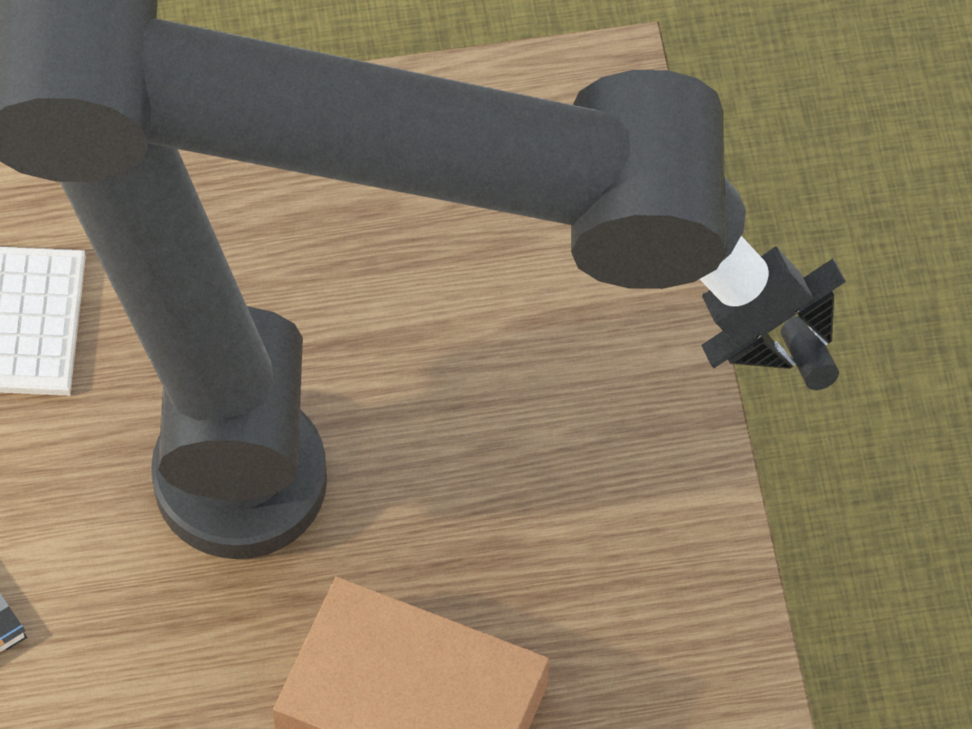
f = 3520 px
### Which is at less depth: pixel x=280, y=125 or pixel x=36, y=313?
pixel x=280, y=125

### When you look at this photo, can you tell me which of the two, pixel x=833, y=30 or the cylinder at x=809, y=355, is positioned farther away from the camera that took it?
pixel x=833, y=30

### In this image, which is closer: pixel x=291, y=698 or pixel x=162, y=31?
pixel x=162, y=31

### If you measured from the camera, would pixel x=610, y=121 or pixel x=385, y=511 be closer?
pixel x=610, y=121

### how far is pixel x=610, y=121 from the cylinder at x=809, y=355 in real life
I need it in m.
approx. 0.3 m

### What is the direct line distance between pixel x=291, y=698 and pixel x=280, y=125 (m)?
approx. 0.6 m

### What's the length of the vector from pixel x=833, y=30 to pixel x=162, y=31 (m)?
approx. 1.8 m

